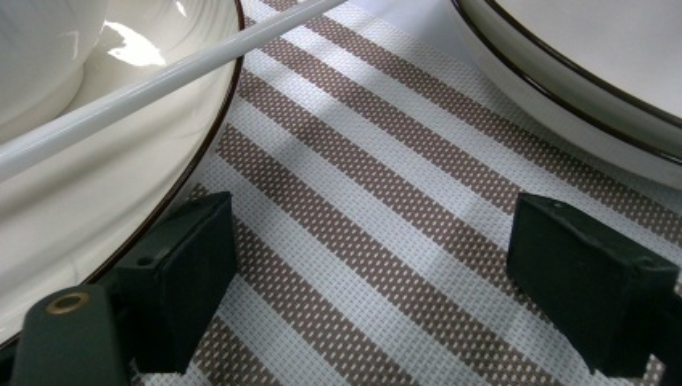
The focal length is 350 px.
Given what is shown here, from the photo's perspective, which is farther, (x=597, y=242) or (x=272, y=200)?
(x=272, y=200)

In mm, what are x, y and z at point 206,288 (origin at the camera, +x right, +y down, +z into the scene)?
(-28, 20, 72)

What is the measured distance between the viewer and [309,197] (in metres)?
0.111

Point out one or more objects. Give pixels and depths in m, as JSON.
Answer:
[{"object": "placemat", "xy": [362, 200], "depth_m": 0.110}]

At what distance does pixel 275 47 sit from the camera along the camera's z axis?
144mm

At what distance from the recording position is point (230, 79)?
0.090 metres

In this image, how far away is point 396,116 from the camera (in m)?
0.126

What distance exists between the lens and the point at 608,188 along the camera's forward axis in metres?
0.112

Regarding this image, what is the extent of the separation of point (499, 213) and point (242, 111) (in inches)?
3.73

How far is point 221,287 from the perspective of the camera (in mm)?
79

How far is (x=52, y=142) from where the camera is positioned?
75mm

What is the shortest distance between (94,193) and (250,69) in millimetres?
71

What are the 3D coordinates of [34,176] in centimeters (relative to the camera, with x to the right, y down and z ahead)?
(-9.3, -0.5, 10.5)

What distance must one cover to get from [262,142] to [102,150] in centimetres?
5.0

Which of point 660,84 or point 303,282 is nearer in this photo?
point 303,282

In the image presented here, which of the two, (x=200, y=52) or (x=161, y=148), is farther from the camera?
(x=161, y=148)

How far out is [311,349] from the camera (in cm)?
9.0

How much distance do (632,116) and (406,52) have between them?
8.5 centimetres
